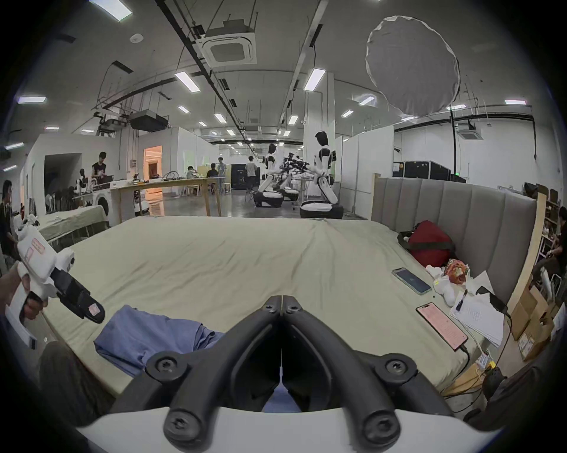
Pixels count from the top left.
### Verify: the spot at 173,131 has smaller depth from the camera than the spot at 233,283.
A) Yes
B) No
B) No

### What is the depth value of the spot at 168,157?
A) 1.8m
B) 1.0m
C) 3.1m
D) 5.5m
D) 5.5m

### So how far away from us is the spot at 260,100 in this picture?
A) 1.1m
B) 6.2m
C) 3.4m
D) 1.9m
B) 6.2m

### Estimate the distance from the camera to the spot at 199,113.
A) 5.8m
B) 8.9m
A) 5.8m

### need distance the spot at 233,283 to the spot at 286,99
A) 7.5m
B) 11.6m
A) 7.5m

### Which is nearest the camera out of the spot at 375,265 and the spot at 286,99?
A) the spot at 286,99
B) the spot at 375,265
B) the spot at 375,265

